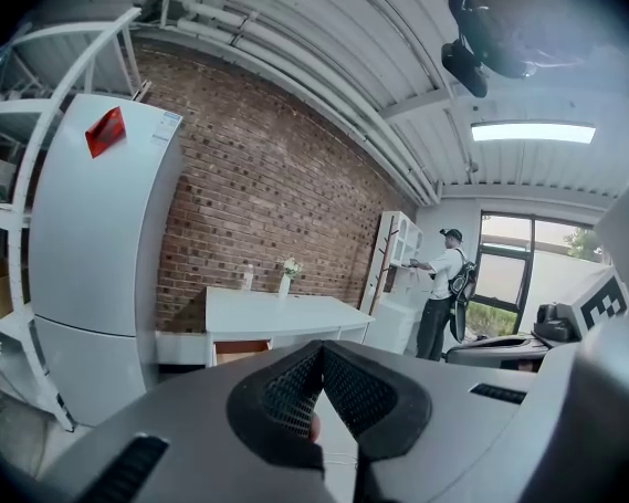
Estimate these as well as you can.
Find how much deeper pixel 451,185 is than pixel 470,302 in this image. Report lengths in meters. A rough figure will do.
The extra depth of pixel 451,185 over pixel 470,302 is 0.4 m.
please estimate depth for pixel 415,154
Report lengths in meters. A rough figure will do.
The scene depth at pixel 415,154 is 2.1 m.
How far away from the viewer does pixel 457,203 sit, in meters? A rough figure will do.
The distance from the camera to pixel 457,203 comes out to 2.4 m.
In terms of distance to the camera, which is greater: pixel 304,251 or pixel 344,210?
Given pixel 304,251 and pixel 344,210, the farther one from the lens is pixel 344,210.
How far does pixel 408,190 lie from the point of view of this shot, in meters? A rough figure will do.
In camera coordinates, pixel 408,190 has a depth of 2.6 m.
